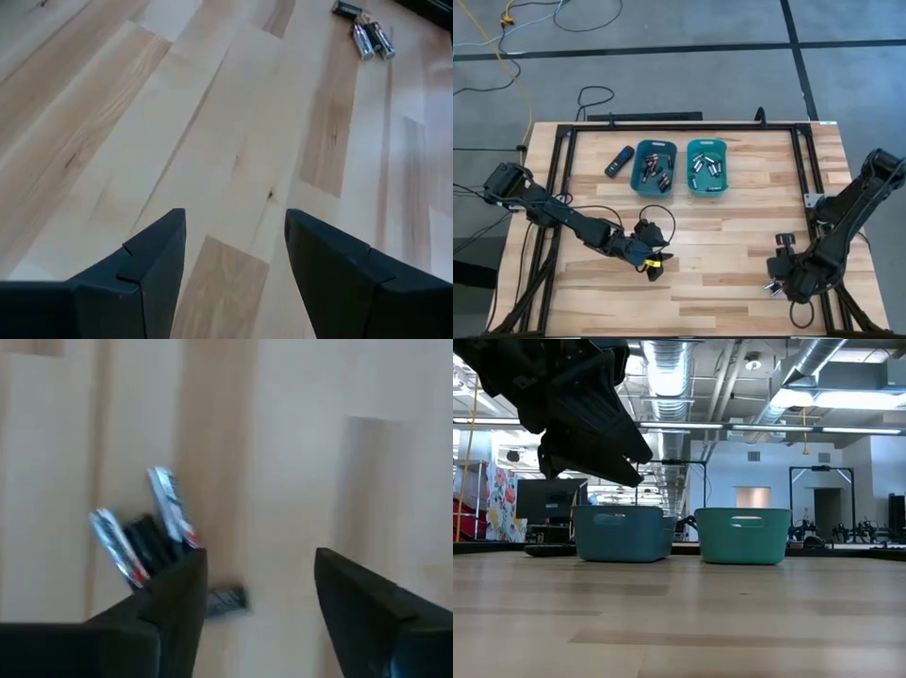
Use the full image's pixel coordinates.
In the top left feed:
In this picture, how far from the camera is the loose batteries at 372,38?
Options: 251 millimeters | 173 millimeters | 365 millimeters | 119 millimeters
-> 365 millimeters
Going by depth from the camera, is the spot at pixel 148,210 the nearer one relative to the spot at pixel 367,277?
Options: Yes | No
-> No
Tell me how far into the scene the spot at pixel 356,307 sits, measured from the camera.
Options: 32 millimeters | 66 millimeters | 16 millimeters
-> 66 millimeters
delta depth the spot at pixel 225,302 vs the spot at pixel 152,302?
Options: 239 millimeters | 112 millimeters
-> 112 millimeters
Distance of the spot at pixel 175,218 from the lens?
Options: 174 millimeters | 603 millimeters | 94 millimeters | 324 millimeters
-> 94 millimeters
